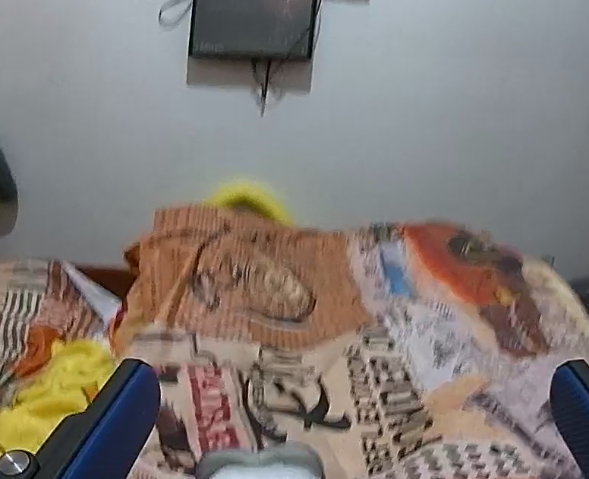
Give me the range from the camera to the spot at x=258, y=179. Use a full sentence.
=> From the look of it, the spot at x=258, y=179 is 1.60 meters from the camera.
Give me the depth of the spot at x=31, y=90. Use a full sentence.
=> Seen from the camera, the spot at x=31, y=90 lies at a depth of 1.45 meters.
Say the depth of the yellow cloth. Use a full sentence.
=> The camera is separated from the yellow cloth by 0.51 meters.
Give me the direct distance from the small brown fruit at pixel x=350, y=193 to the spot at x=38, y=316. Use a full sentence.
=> I can't answer that: there isn't a small brown fruit in the photo.
